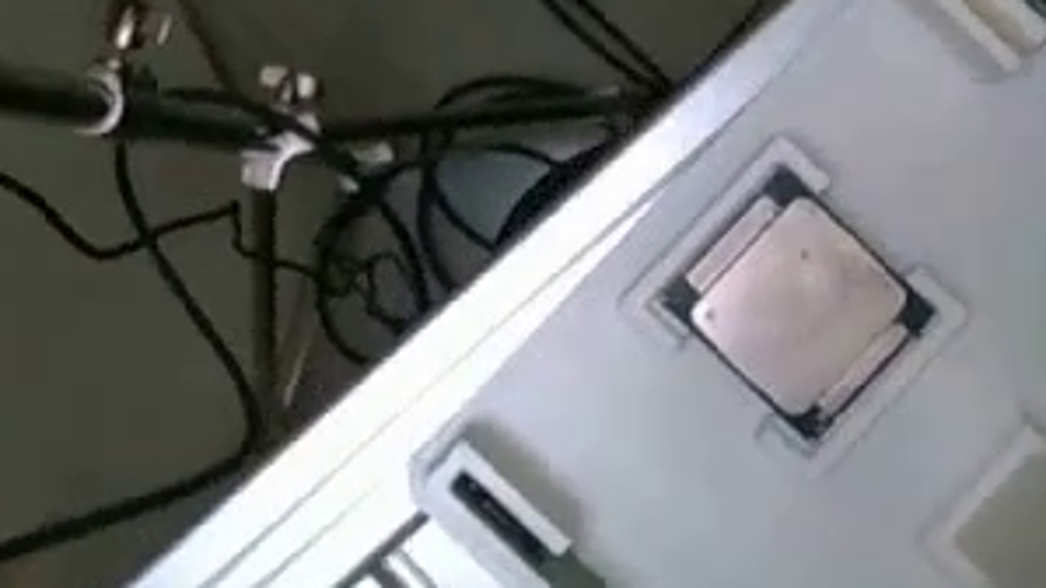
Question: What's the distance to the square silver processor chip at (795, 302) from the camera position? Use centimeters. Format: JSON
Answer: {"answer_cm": 32.9}

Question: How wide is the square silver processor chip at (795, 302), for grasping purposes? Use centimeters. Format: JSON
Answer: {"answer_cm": 5.0}

